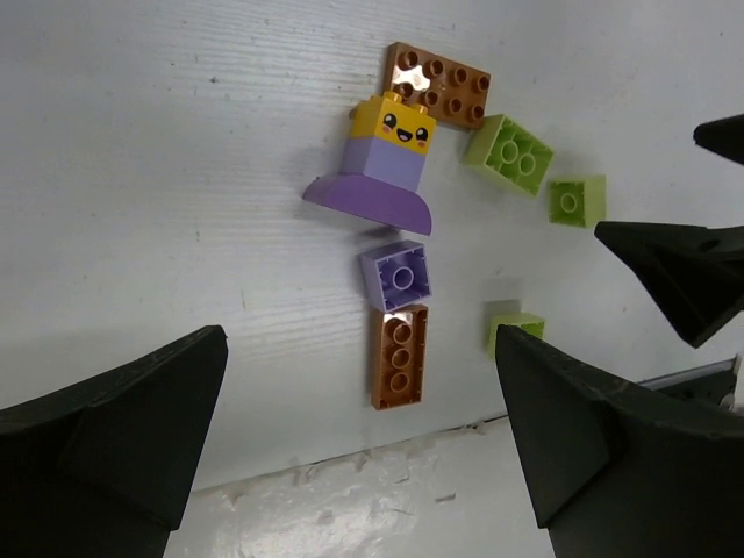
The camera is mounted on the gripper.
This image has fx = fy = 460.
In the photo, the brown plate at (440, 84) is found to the right of the gripper.
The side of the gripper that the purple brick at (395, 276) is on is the right.
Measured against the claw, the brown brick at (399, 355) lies right.
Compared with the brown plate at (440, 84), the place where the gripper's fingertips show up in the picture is lower.
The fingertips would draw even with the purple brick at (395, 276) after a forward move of 0.087 m.
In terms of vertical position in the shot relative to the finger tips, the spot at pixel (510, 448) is further down.
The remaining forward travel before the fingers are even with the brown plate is 0.162 m.
